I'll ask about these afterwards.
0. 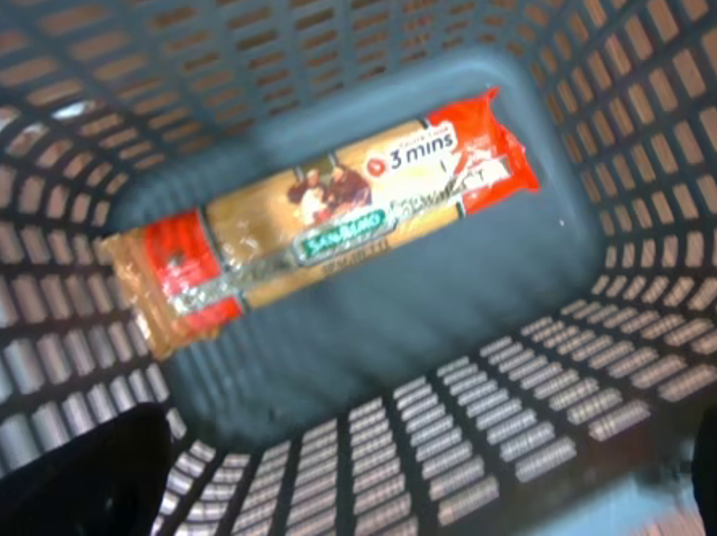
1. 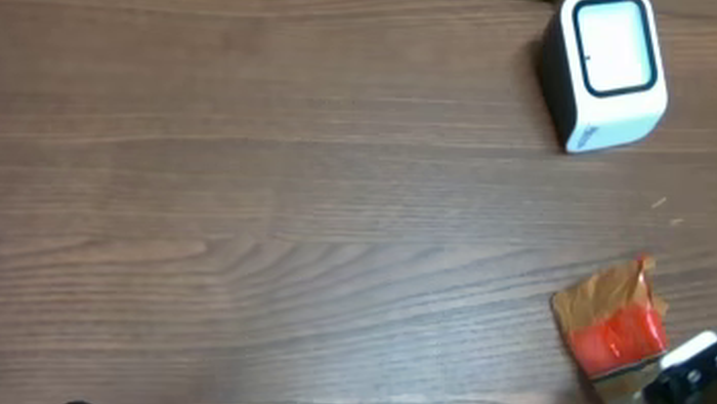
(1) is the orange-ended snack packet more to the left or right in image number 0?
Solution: left
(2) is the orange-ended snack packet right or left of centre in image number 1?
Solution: right
